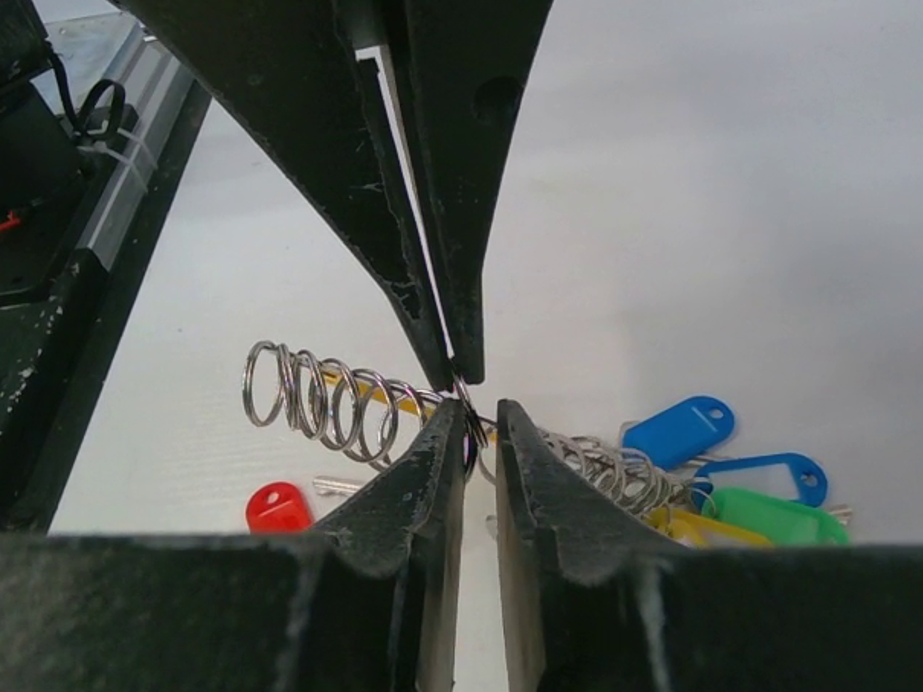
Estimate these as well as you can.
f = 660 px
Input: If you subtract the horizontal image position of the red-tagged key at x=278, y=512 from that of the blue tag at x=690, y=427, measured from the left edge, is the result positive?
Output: yes
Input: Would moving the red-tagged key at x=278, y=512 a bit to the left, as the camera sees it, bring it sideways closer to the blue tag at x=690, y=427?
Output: no
